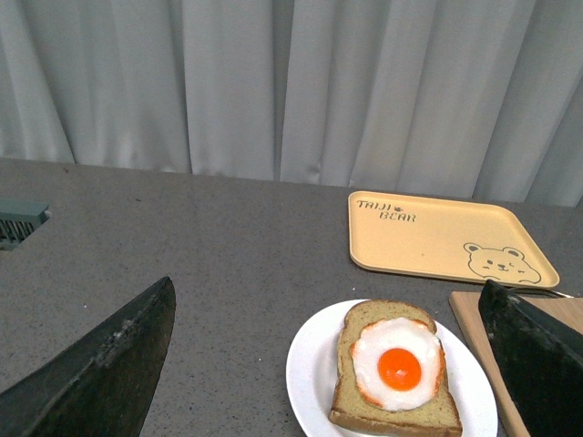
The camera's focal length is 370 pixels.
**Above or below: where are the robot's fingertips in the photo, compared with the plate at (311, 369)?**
Above

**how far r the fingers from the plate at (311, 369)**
About 292 millimetres

